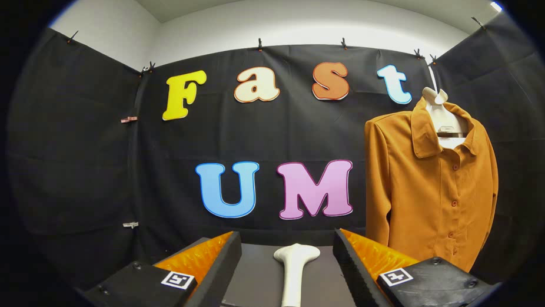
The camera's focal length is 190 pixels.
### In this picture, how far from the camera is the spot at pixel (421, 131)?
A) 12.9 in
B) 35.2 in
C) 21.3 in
A) 12.9 in

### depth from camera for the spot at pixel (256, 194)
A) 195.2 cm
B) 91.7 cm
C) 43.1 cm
B) 91.7 cm

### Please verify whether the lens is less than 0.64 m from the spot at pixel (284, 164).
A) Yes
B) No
B) No

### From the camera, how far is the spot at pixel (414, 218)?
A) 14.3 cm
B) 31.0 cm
B) 31.0 cm

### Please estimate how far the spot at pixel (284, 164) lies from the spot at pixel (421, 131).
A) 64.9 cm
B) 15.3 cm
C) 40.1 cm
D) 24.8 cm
A) 64.9 cm

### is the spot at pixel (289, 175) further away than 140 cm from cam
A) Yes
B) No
B) No

